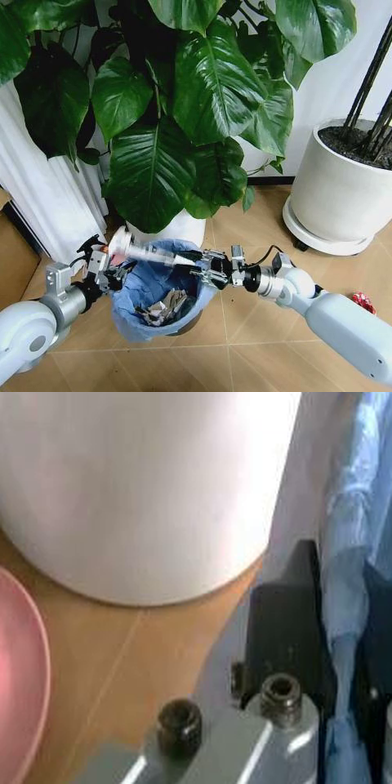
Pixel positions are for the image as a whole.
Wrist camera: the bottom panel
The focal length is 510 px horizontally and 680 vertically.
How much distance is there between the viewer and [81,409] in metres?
0.35

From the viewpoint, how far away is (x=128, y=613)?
1.649 ft

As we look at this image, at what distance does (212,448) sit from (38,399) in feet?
0.39

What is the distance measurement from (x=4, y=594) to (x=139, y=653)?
12.2 centimetres

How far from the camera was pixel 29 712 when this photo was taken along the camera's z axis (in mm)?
440

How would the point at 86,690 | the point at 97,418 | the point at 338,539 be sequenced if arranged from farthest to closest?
1. the point at 86,690
2. the point at 97,418
3. the point at 338,539

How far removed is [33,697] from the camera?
446mm

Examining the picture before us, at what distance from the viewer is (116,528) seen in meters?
0.43

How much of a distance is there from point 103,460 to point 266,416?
12.1 cm

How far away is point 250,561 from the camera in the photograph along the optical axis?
51.3cm

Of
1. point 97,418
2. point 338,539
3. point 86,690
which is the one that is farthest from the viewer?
point 86,690

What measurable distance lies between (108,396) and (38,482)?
0.11m

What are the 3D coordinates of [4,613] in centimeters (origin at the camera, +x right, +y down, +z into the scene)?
(-16.3, 1.6, 47.1)

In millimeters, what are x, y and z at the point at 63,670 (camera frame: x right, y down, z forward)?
(-114, 55, 474)

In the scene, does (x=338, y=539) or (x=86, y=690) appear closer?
(x=338, y=539)

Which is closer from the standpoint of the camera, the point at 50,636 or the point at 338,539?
the point at 338,539

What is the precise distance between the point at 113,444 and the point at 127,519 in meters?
0.06

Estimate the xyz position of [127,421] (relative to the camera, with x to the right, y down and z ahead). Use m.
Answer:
(-0.044, -0.085, 0.349)

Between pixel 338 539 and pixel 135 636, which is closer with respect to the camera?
pixel 338 539

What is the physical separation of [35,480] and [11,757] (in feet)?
0.54

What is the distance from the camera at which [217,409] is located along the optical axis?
0.35 metres

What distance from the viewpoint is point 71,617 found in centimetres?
49.5

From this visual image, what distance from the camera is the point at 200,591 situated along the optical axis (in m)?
0.50
